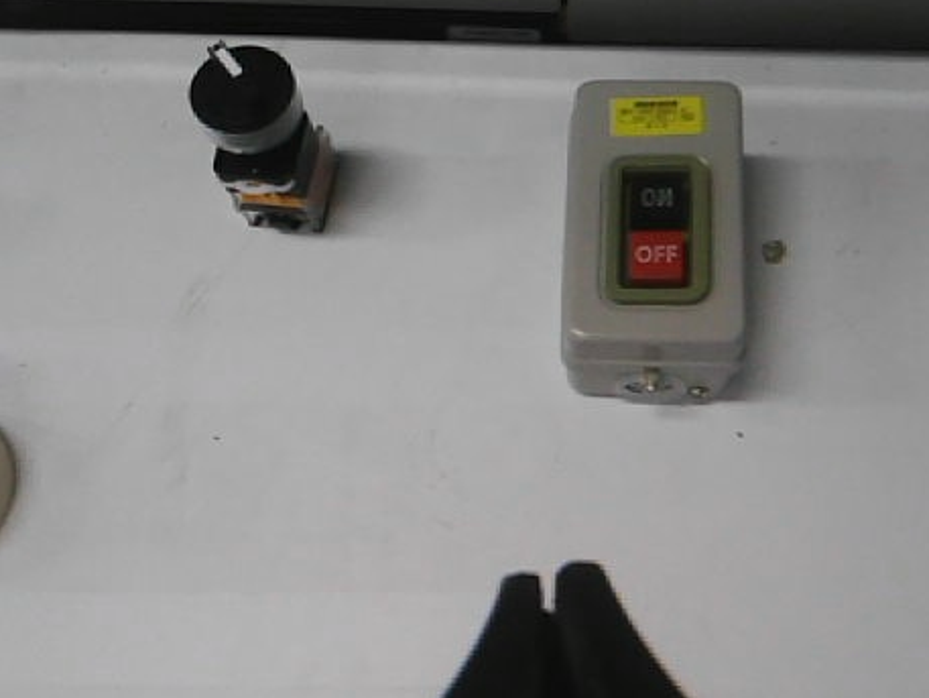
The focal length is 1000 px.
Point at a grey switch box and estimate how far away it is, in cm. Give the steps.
Pixel: (653, 304)
Edge pixels: (653, 82), (653, 401)
Apparent size = 401 - 82 = 319 px
Actual size ≈ 10.9 cm
Distance = focal length × actual size / apparent size = 1000 × 10.9 / 319 = 34.2 cm
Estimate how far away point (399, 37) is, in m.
0.419
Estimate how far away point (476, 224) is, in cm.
38.2
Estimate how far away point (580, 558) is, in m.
0.333
